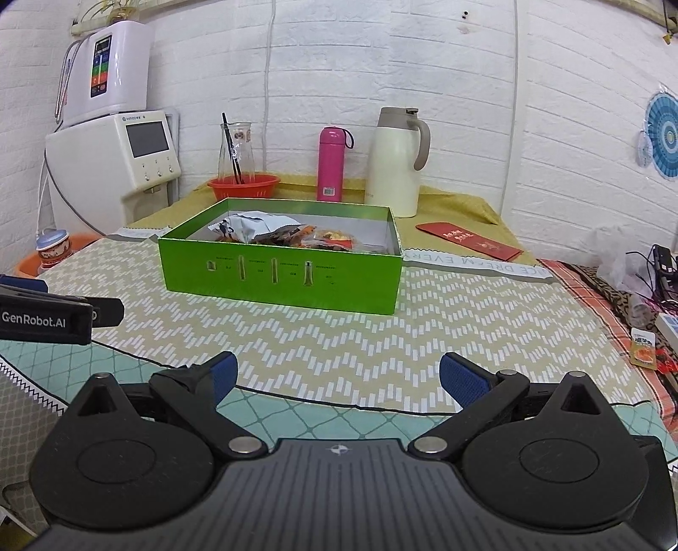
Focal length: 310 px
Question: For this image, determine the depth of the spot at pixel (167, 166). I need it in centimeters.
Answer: ~77.2 cm

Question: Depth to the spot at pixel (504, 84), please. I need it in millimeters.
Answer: ~638 mm

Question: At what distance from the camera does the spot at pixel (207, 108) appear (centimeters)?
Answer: ~76.9 cm

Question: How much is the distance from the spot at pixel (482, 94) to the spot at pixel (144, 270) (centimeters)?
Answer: ~84.1 cm

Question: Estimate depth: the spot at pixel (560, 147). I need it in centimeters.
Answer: ~67.1 cm

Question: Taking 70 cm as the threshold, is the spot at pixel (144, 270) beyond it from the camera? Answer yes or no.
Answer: no

